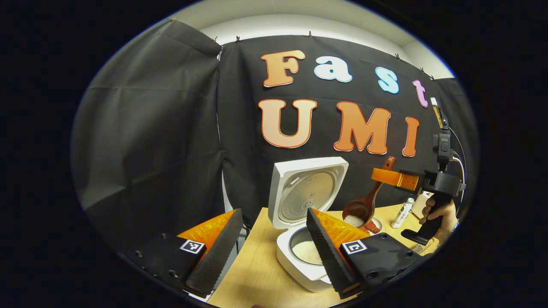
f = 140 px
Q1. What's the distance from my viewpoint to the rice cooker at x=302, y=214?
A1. About 384 mm

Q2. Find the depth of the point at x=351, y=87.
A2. About 617 mm

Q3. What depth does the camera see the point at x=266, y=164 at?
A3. About 851 mm

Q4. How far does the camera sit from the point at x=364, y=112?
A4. About 630 mm

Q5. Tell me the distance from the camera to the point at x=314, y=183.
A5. About 340 mm

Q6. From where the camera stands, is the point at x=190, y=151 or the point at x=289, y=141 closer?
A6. The point at x=190, y=151

